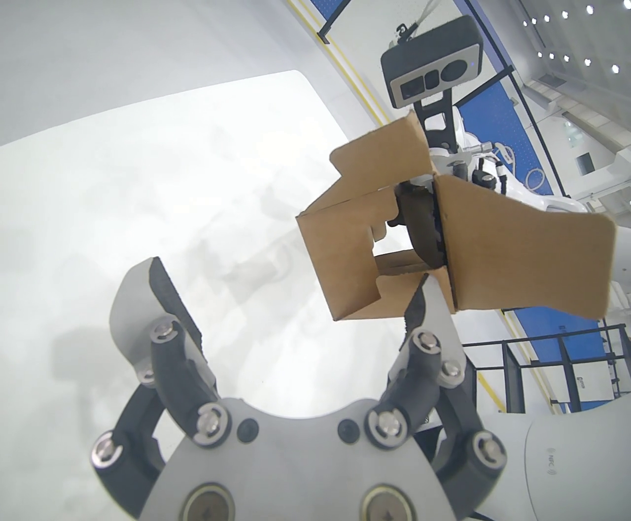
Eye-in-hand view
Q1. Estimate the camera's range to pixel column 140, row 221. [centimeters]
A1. 23.3

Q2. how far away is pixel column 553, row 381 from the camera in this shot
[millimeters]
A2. 2960

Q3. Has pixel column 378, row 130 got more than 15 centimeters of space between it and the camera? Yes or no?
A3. no

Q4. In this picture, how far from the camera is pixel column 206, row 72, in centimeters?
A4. 120.5

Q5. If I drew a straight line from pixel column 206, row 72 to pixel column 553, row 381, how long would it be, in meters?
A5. 5.118

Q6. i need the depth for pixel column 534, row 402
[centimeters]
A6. 276.5

